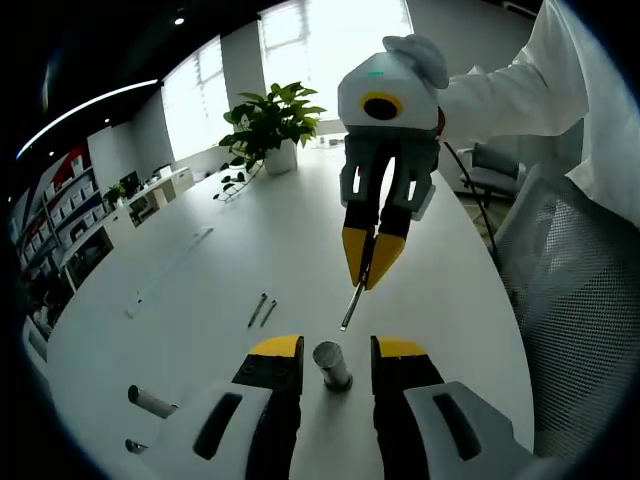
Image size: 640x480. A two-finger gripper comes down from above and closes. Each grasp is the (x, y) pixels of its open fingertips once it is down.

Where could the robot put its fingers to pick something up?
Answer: [[307, 377], [358, 360]]

